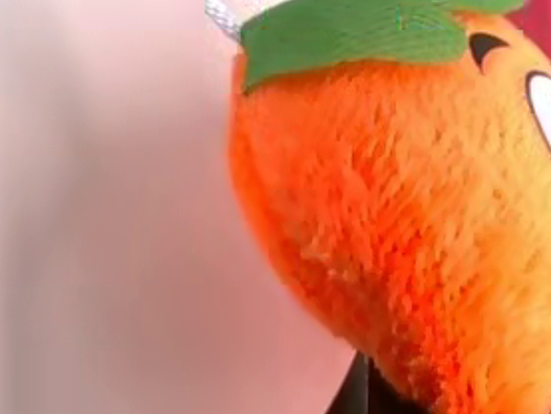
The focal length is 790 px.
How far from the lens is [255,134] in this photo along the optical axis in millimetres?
76

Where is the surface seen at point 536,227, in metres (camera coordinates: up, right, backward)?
(-0.002, 0.022, -0.066)

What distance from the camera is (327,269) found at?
68mm

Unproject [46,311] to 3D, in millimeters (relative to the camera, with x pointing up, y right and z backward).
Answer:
(-17, -35, -128)

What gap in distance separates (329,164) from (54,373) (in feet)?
0.248

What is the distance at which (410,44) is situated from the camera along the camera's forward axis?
0.247 feet

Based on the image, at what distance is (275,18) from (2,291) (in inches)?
2.68

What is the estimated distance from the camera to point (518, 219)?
65mm

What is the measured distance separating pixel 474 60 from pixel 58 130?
0.263ft

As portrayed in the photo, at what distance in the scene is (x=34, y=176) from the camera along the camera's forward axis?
0.431 ft

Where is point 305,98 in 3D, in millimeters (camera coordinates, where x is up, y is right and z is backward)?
(10, 3, -74)

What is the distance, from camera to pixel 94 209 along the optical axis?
0.133 meters

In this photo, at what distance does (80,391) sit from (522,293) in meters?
0.084

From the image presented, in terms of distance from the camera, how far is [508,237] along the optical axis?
0.065 meters

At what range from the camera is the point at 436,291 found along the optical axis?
6.4 cm

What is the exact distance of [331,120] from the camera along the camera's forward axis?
71 millimetres
